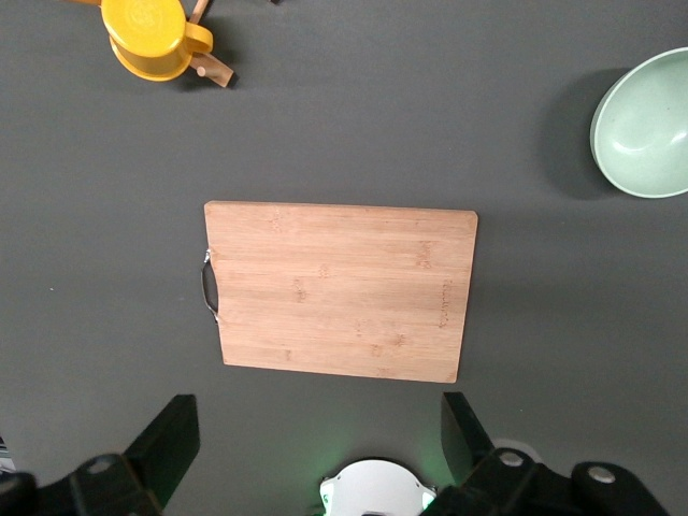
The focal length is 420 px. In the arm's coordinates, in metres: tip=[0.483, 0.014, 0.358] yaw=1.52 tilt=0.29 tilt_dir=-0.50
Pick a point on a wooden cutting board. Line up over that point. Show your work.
Wooden cutting board: at (355, 290)
Where the gripper would land: (376, 212)
Error right in the picture ≈ -0.027 m
Error up in the picture ≈ -0.101 m
Picture right, in the arm's axes = (cos(yaw), sin(yaw)) = (cos(1.52), sin(1.52)) = (0.051, 0.999)
Picture up, in the arm's axes = (-sin(yaw), cos(yaw)) = (-0.999, 0.051)
Move = error right × picture right + error up × picture up = -0.027 × (0.051, 0.999) + (-0.101) × (-0.999, 0.051) = (0.100, -0.032) m
Goal = tip + move = (0.483, 0.014) + (0.100, -0.032) = (0.583, -0.018) m
Length of the move = √(0.100² + (-0.032)²) = 0.105 m
Lined up already (within 0.02 m)? 0.105 ≥ 0.02, so no
